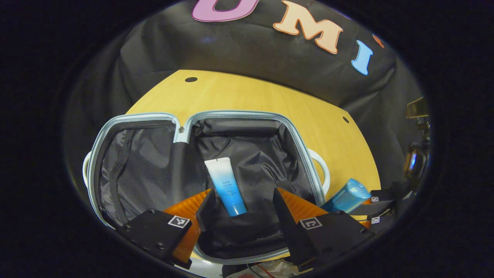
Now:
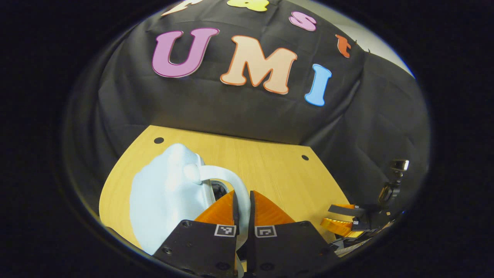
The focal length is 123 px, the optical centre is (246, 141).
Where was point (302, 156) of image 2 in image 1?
[343, 117]
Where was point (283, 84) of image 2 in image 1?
[333, 45]
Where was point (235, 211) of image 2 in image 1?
on the gripper
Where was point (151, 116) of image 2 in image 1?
[182, 61]
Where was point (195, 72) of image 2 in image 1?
[246, 17]
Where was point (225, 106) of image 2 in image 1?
[275, 51]
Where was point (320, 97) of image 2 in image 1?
[365, 67]
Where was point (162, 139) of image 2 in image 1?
[195, 79]
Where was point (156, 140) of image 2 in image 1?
[188, 79]
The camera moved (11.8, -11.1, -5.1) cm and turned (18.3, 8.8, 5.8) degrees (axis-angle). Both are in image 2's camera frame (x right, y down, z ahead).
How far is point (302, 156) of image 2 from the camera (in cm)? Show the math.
In image 1: (343, 117)
Lens distortion: too large to triangulate
Depth by eye ≈ 73.4 cm
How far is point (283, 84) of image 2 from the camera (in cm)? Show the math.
In image 1: (333, 45)
Lens distortion: too large to triangulate
Depth by eye ≈ 53.3 cm
